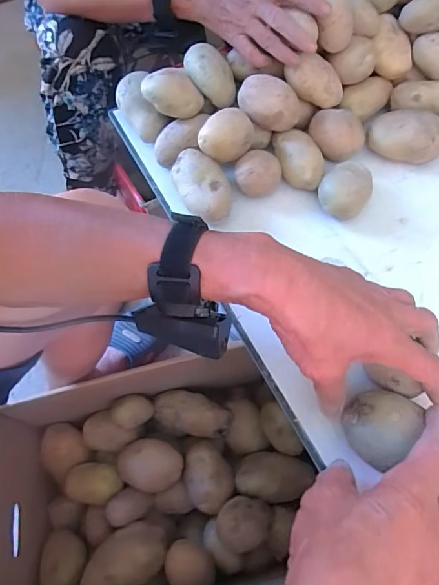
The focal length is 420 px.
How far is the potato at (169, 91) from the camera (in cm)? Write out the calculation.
Edges: (141, 93), (202, 94)
Real size ≈ 6.9 cm
Size in pixels = √((202 - 141)² + (94 - 93)²) = 61 px
Depth = focal length · real size / size in pixels = 420 · 6.9 / 61 = 47.5 cm
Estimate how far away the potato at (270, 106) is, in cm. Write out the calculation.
Edges: (237, 103), (301, 103)
Real size ≈ 6.9 cm
Size in pixels = 301 - 237 = 64 px
Depth = focal length · real size / size in pixels = 420 · 6.9 / 64 = 45.3 cm
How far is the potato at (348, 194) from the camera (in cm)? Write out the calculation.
Edges: (344, 161), (344, 221)
Real size ≈ 6.3 cm
Size in pixels = 221 - 161 = 60 px
Depth = focal length · real size / size in pixels = 420 · 6.3 / 60 = 44.1 cm
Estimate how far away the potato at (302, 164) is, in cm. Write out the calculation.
Edges: (290, 130), (313, 192)
Real size ≈ 7.3 cm
Size in pixels = √((313 - 290)² + (192 - 130)²) = 66 px
Depth = focal length · real size / size in pixels = 420 · 7.3 / 66 = 46.5 cm
